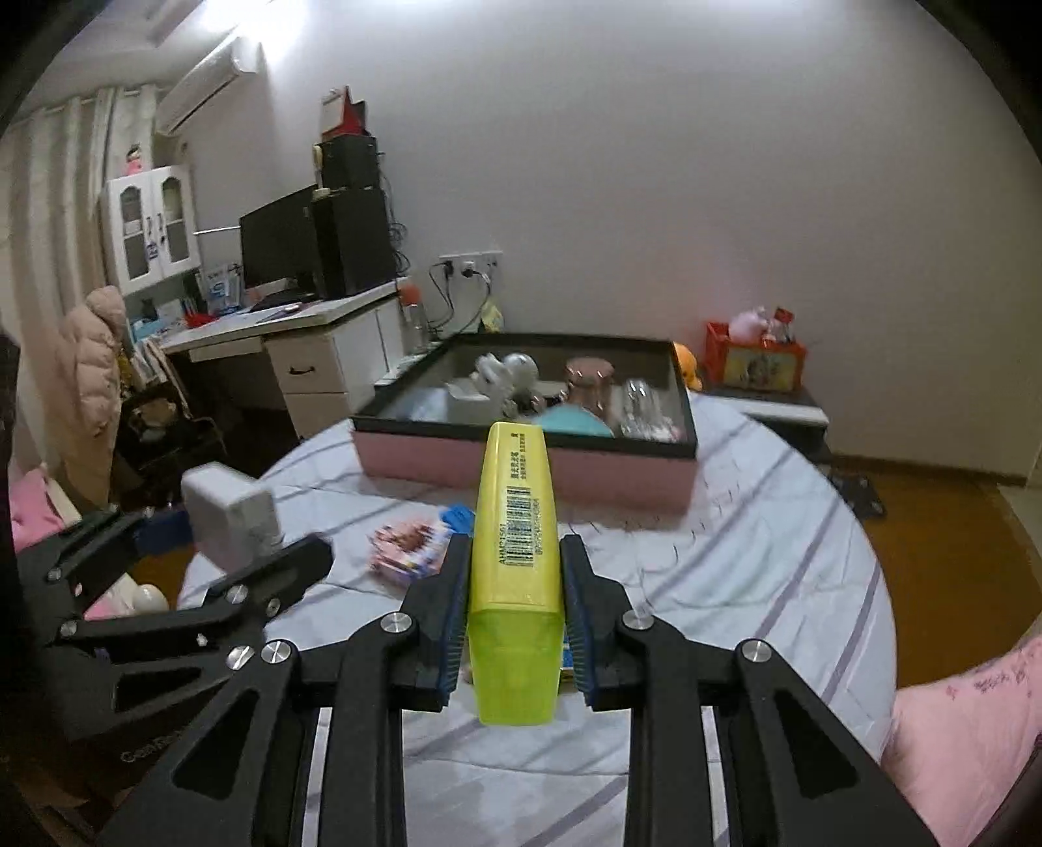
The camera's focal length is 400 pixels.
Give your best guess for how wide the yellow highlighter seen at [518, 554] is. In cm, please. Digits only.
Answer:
2.4
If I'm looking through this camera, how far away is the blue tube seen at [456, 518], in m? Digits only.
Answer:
0.276
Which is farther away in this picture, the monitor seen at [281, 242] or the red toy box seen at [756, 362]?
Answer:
monitor
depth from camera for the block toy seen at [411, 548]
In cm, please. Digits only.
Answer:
24.3
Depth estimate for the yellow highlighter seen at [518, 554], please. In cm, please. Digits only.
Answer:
10.4
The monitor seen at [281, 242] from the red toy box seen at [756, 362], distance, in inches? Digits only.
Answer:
71.0
